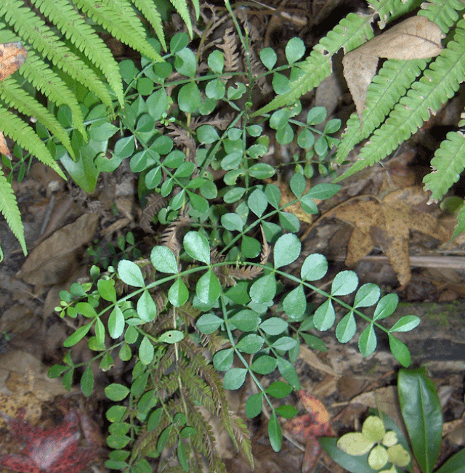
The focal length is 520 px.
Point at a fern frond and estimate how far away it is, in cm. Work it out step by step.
Position in the image: (323, 58)
Edge pixels: (252, 115), (371, 16)
Apparent span = sqrt((371 - 252)^2 + (115 - 16)^2) = 155 px
True span ≈ 9.2 cm
Distance = focal length * true span / apparent span = 520 * 9.2 / 155 = 30.9 cm
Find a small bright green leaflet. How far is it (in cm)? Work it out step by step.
Position in the image: (275, 432)
Edge pixels: (272, 411), (277, 451)
Apparent span = sqrt((277 - 272)^2 + (451 - 411)^2) = 40 px
True span ≈ 2.5 cm
Distance = focal length * true span / apparent span = 520 * 2.5 / 40 = 32.5 cm
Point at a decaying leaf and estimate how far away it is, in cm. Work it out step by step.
Position in the image: (389, 227)
Edge pixels: (352, 234), (437, 221)
Apparent span = sqrt((437 - 352)^2 + (234 - 221)^2) = 86 px
True span ≈ 7.4 cm
Distance = focal length * true span / apparent span = 520 * 7.4 / 86 = 44.7 cm
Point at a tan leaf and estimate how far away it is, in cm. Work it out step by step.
Position in the image: (390, 48)
Edge pixels: (346, 81), (435, 23)
Apparent span = sqrt((435 - 346)^2 + (81 - 23)^2) = 106 px
True span ≈ 6.2 cm
Distance = focal length * true span / apparent span = 520 * 6.2 / 106 = 30.4 cm
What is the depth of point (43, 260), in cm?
53.6
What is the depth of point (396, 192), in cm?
44.9
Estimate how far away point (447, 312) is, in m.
0.454
